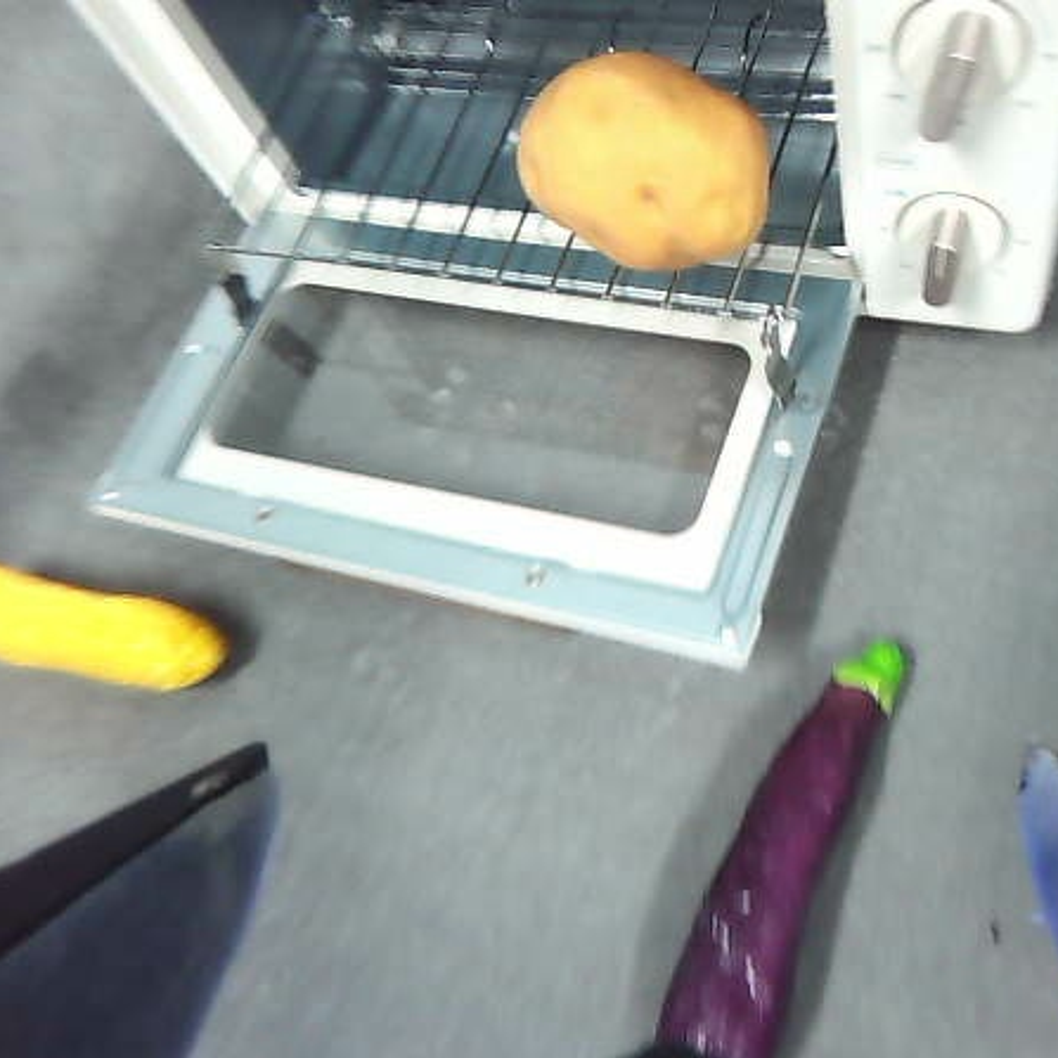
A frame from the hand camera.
Teleop here, how wide is the potato located at (647, 159) so I can set the jaws (centimeters)? Write numbers in words.
Eight centimetres.
